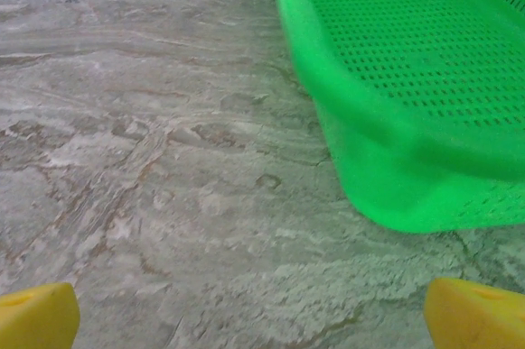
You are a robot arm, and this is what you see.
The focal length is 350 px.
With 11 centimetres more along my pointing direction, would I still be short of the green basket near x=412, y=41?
yes
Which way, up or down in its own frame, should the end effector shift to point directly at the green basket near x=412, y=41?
up
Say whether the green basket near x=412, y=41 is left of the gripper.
no
